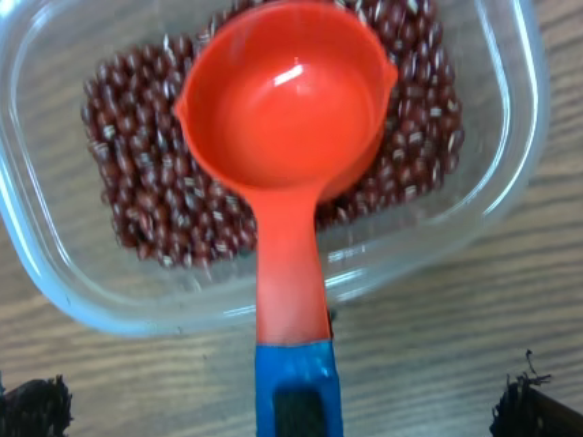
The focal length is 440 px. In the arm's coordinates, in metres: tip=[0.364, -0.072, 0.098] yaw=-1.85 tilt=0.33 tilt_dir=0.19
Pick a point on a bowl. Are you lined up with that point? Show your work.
Bowl: at (117, 283)
Where the gripper would land: (294, 375)
Error right in the image ≈ -0.099 m
Error up in the image ≈ -0.001 m
Image right, in the arm's axes = (cos(yaw), sin(yaw)) = (cos(-1.85), sin(-1.85)) = (-0.276, -0.961)
Image up, in the arm's axes = (-sin(yaw), cos(yaw)) = (0.961, -0.276)
Move = error right · image right + error up · image up = -0.099 · (-0.276, -0.961) + (-0.001) · (0.961, -0.276) = (0.026, 0.095) m
Goal = tip + move = (0.364, -0.072) + (0.026, 0.095) = (0.390, 0.023) m
Distance to move = √(0.026² + 0.095²) = 0.098 m
Lined up (within 0.02 m)? 0.098 ≥ 0.02, so no
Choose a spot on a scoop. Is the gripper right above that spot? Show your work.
Scoop: at (281, 108)
Where the gripper would land: (294, 375)
Error right in the image ≈ -0.012 m
Error up in the image ≈ 0.072 m
Image right, in the arm's axes = (cos(yaw), sin(yaw)) = (cos(-1.85), sin(-1.85)) = (-0.276, -0.961)
Image up, in the arm's axes = (-sin(yaw), cos(yaw)) = (0.961, -0.276)
Move = error right · image right + error up · image up = -0.012 · (-0.276, -0.961) + 0.072 · (0.961, -0.276) = (0.073, -0.008) m
Goal = tip + move = (0.364, -0.072) + (0.073, -0.008) = (0.437, -0.080) m
Distance to move = √(0.073² + (-0.008)²) = 0.073 m
Lined up (within 0.02 m)? 0.073 ≥ 0.02, so no
